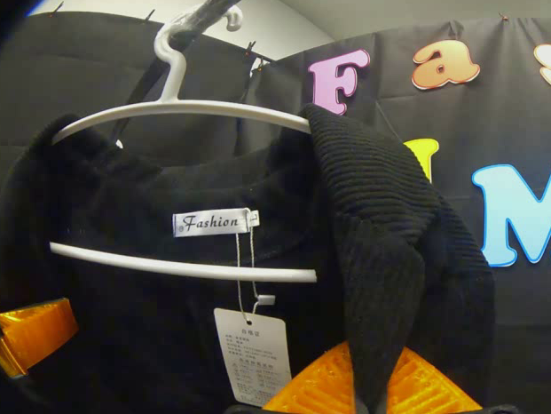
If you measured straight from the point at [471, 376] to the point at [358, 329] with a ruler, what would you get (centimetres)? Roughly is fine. Approximately 7 centimetres.
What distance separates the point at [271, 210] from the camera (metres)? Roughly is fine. Its depth is about 0.16 metres.
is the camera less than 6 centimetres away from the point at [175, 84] No
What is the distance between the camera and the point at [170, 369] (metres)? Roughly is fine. 0.15 metres from the camera.
